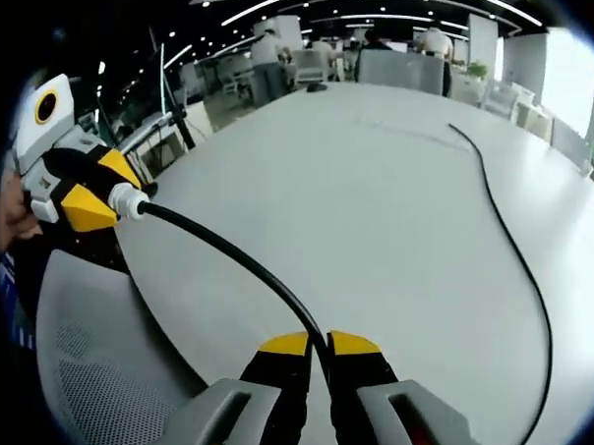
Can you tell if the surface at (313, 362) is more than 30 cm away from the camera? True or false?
false
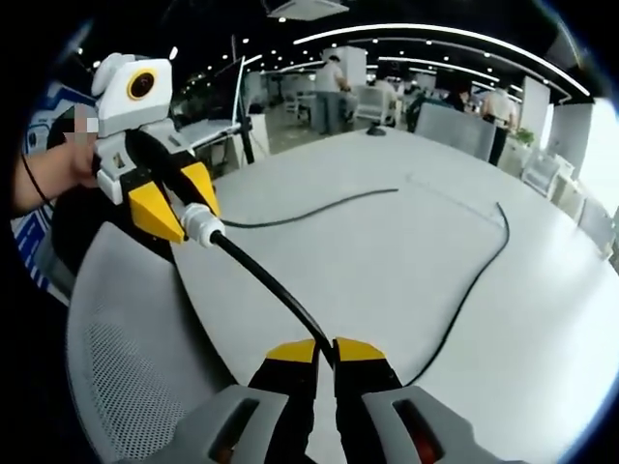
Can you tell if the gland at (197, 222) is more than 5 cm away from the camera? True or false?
true
